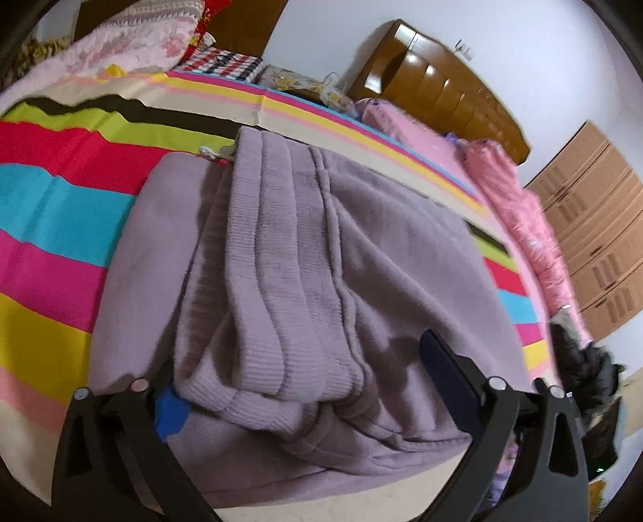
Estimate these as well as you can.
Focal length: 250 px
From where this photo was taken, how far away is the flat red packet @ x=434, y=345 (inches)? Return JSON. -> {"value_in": null}
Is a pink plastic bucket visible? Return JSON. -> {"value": false}
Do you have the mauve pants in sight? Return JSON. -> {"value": true}
